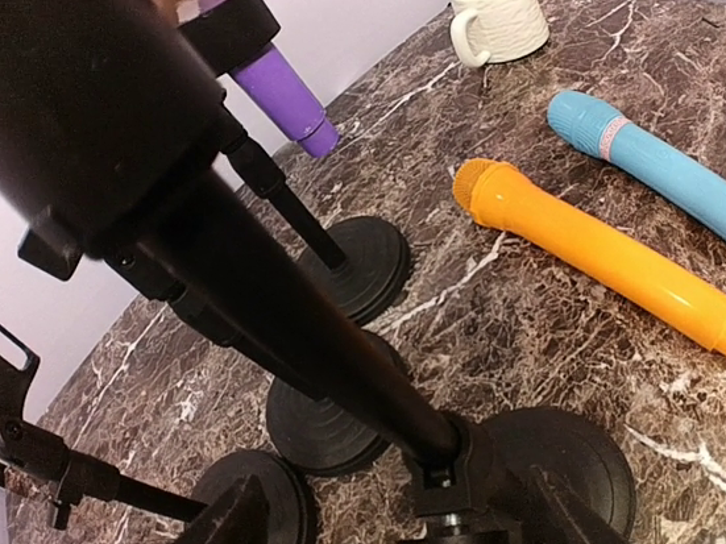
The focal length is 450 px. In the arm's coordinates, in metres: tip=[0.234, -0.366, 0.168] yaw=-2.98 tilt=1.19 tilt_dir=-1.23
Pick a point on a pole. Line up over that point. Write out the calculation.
Pole: at (302, 326)
Going straight down, the gripper lands at: (409, 505)
Offset right in the picture ≈ 0.013 m, after correcting for the viewing angle (in raw pixels, the point is left of the landing spot)
Offset up in the picture ≈ 0.010 m
Picture right, in the arm's axes = (cos(yaw), sin(yaw)) = (cos(-2.98), sin(-2.98)) = (-0.987, -0.161)
Picture up, in the arm's axes = (-sin(yaw), cos(yaw)) = (0.161, -0.987)
Move = offset right * picture right + offset up * picture up = 0.013 * (-0.987, -0.161) + 0.010 * (0.161, -0.987) = (-0.011, -0.012) m
Target = tip + move = (0.234, -0.366) + (-0.011, -0.012) = (0.223, -0.378) m
Distance to move = sqrt((-0.011)^2 + (-0.012)^2) = 0.016 m
Lined up already (within 0.02 m)? 0.016 < 0.02, so yes
